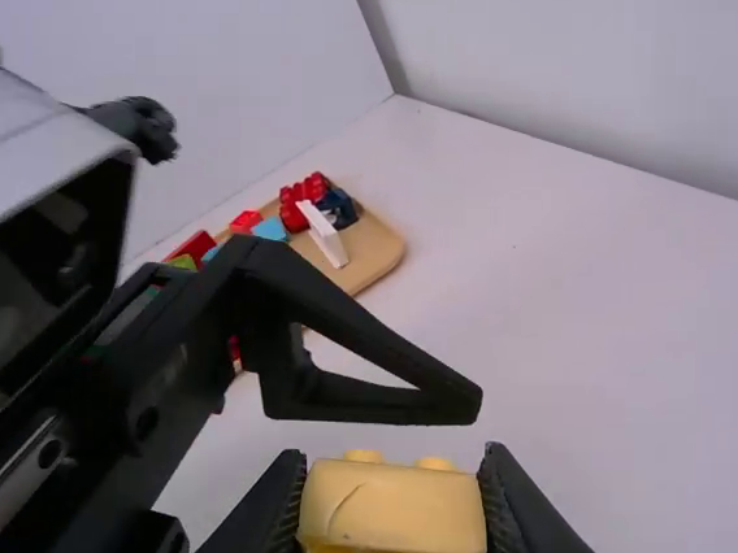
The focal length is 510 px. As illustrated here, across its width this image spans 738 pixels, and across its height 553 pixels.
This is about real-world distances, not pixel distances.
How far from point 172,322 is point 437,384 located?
0.242 feet

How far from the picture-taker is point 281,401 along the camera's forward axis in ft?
0.57

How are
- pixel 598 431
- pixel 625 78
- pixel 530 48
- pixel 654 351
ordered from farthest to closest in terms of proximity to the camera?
1. pixel 530 48
2. pixel 625 78
3. pixel 654 351
4. pixel 598 431

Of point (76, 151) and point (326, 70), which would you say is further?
point (326, 70)

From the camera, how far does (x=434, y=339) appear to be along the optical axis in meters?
0.39

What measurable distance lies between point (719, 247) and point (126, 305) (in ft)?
1.23

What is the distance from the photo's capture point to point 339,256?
505 millimetres

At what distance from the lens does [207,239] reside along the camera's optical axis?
61.5 cm

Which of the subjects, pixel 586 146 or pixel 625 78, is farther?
pixel 586 146

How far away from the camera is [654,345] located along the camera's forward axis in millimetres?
308

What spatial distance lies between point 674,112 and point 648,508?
316 mm

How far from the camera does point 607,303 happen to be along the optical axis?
348 millimetres

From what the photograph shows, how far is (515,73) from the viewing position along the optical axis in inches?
22.13

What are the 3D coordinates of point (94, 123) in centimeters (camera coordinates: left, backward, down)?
(4.2, -7.9, -2.3)

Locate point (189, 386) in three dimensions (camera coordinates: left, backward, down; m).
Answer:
(0.046, -0.132, 0.028)

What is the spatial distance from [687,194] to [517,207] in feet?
0.46

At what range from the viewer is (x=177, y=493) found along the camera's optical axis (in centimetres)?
37.9

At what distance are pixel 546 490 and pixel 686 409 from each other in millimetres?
90

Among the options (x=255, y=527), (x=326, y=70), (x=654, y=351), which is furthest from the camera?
(x=326, y=70)

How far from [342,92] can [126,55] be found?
11.74 inches

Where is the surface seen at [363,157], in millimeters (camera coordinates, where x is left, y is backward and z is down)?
(8, -699, -161)

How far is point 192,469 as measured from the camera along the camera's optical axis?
39.2 cm

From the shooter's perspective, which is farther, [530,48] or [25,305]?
[530,48]
